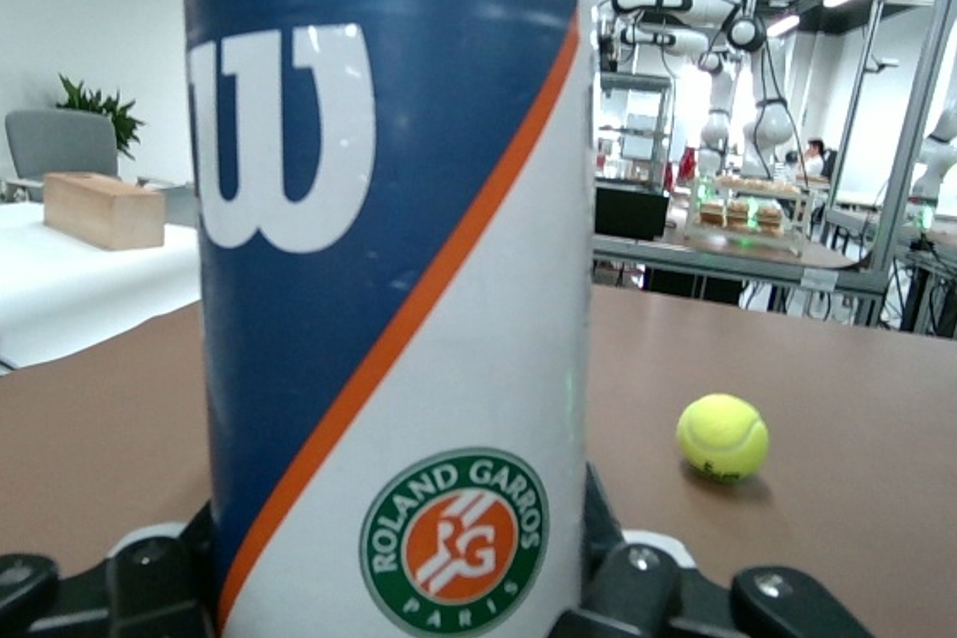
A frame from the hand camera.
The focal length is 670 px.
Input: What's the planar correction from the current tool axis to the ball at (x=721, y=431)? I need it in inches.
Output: right by 8.5 in, down by 4.1 in
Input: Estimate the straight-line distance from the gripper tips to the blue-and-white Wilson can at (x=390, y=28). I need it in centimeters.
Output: 12.2 cm
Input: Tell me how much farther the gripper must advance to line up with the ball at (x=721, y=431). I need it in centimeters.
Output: 34.9 cm
